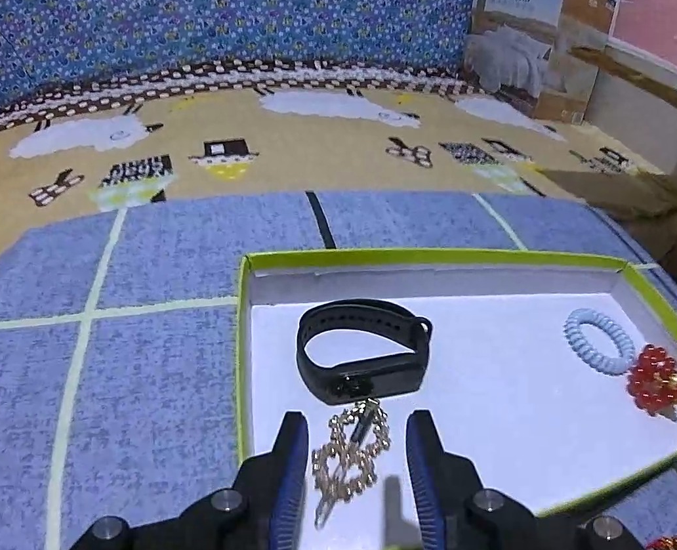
Question: From this vantage point, how far off is the cardboard box at pixel [545, 45]?
Answer: 95.1cm

Question: I need to know if the sheep-print cover at pixel [296, 144] is closer than 30cm to the camera.
Answer: nope

Question: How far away from the viewer does pixel [586, 42] sit?
Answer: 95.2cm

Question: At what distance from the camera does the tray at pixel [492, 415] appear?
Answer: 17.6cm

